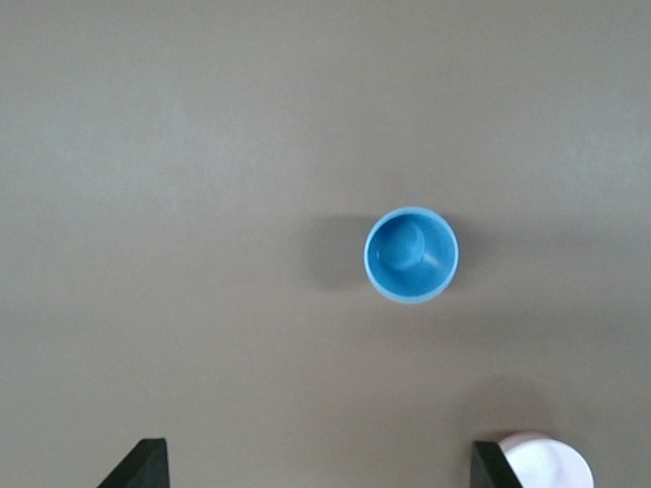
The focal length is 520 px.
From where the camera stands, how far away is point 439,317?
0.57 metres

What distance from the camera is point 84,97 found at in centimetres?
55.7

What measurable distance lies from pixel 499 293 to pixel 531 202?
10.6cm

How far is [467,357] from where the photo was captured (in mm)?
568

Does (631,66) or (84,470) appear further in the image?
(84,470)

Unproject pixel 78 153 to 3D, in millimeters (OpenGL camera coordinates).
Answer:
(-260, 95, -562)

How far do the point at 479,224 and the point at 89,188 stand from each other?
0.42 metres

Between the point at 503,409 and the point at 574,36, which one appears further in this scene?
the point at 503,409

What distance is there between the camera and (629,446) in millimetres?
571

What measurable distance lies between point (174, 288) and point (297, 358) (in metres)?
0.16

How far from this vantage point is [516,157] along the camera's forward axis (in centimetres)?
54.8

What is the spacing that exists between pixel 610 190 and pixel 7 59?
65.1 cm

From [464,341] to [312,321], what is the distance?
173 mm

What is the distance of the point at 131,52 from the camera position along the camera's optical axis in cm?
55.1

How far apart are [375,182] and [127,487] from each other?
46.1 centimetres

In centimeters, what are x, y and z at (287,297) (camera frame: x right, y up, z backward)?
(-4.2, -6.0, -56.9)

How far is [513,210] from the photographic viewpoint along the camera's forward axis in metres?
0.55

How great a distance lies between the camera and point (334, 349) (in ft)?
1.88

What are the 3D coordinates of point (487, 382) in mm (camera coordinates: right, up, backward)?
(185, -159, -570)

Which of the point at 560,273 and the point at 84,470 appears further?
the point at 84,470

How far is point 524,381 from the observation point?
0.57m
